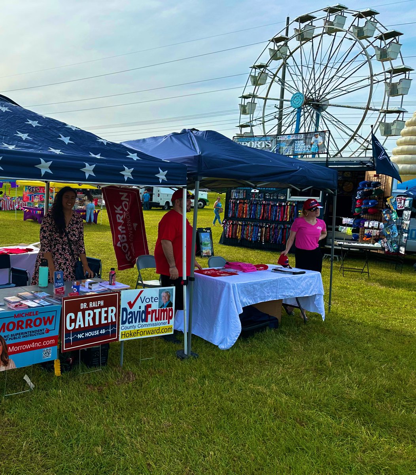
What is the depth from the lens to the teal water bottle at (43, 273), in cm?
369.5
